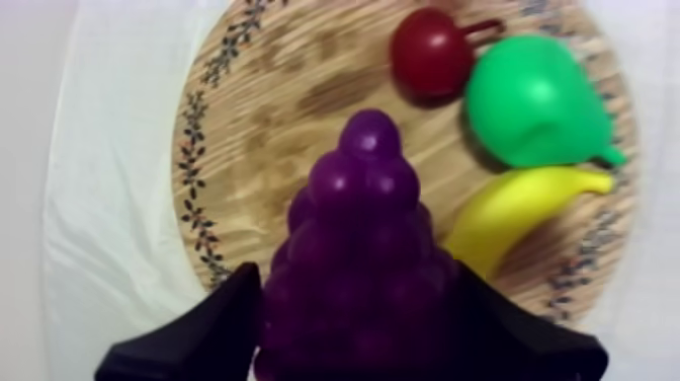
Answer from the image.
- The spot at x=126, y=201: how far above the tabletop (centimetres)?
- Its height is 0.0 cm.
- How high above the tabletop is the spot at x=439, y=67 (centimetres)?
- Its height is 4.0 cm.
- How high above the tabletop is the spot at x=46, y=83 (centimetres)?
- Its height is 1.8 cm.
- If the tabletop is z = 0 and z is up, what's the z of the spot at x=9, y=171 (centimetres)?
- It's 5.0 cm up.
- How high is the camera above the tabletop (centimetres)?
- The camera is at 24.6 cm.
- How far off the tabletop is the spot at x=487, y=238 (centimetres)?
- It's 3.6 cm up.
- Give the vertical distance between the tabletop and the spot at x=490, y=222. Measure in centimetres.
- It's 3.6 cm up.
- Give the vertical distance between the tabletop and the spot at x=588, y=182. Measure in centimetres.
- It's 1.8 cm up.
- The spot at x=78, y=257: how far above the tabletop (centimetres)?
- Its height is 0.0 cm.
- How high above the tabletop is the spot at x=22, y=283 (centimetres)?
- Its height is 2.6 cm.
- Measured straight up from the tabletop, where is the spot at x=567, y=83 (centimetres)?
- It's 6.0 cm up.
